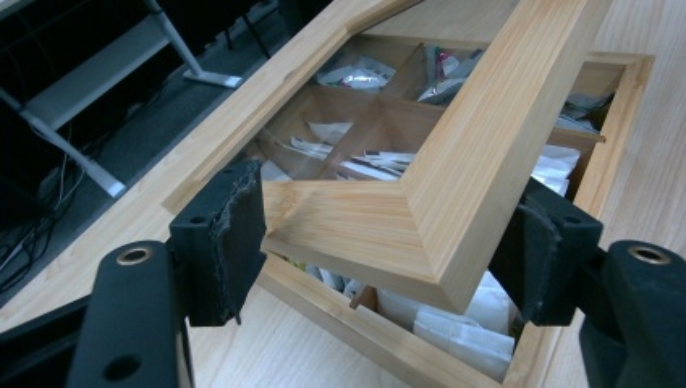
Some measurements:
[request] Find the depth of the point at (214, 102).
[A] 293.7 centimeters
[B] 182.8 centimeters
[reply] B
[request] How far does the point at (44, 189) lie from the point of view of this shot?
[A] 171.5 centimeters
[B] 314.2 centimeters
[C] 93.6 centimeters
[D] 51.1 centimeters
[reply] A
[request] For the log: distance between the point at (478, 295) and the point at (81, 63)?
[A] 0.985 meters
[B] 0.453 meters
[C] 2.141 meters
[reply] C
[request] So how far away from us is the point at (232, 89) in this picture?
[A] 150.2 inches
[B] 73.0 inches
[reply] B
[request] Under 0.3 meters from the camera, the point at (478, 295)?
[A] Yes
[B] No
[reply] A
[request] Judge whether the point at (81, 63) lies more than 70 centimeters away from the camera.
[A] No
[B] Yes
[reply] B
